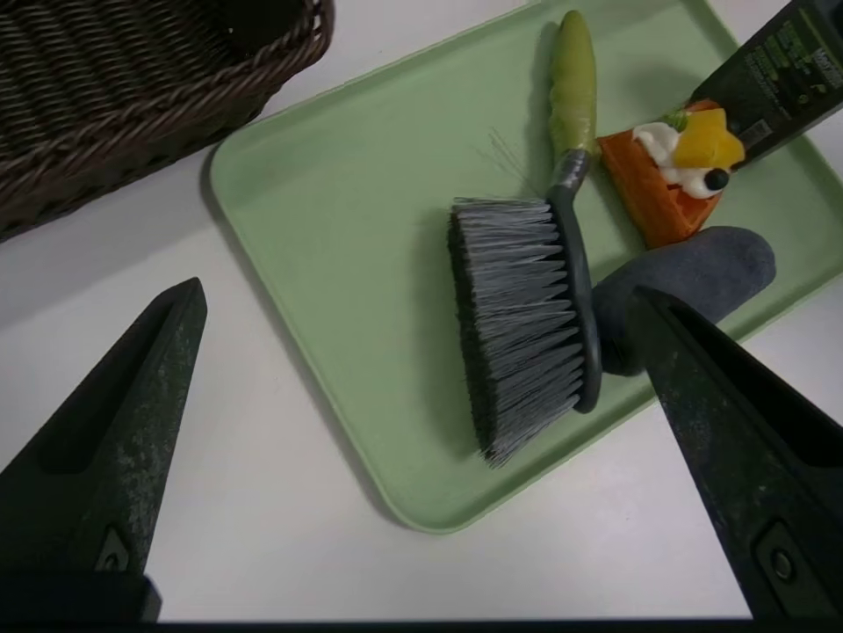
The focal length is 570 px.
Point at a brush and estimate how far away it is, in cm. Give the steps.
Location: (518, 258)
Endpoints: (449, 240), (580, 238)
Span in the image = √((580 − 449)² + (240 − 238)²) = 131 px
Real span ≈ 7.5 cm
Distance from the camera = focal length × real span ÷ span in the image = 570 × 7.5 ÷ 131 = 32.6 cm
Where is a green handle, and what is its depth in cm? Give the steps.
Location: (572, 58)
Endpoints: (553, 85), (596, 85)
Span in the image = 596 − 553 = 43 px
Real span ≈ 2.7 cm
Distance from the camera = focal length × real span ÷ span in the image = 570 × 2.7 ÷ 43 = 35.8 cm
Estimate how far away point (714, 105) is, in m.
0.364
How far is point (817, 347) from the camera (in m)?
0.370
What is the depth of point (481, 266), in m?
0.309
